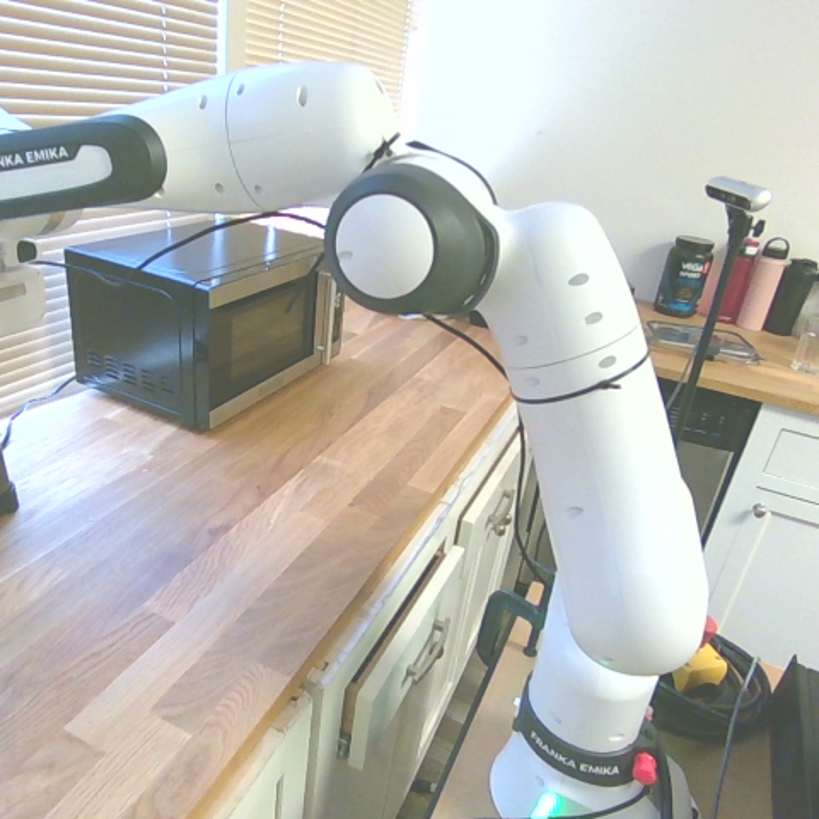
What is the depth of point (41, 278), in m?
0.77
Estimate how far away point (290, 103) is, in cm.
47.7
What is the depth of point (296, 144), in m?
0.48
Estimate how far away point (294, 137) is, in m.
0.48
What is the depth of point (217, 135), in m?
0.49
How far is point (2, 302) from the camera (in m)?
0.73
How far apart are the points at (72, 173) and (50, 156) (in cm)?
1.9
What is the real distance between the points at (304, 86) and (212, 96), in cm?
7.2
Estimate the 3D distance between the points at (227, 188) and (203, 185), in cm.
1.8
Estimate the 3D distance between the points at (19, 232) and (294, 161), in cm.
28.1
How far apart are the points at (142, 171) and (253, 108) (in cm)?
9.3
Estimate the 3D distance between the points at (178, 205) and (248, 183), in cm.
6.1
